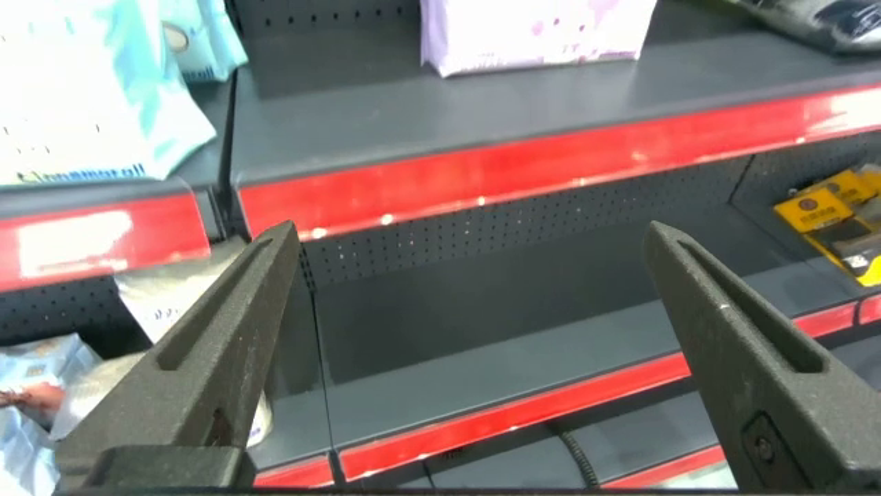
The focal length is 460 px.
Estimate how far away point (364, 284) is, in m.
0.789
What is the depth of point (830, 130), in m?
0.395
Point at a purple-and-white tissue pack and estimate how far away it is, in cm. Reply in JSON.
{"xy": [485, 35], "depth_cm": 38.9}
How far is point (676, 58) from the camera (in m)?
0.441
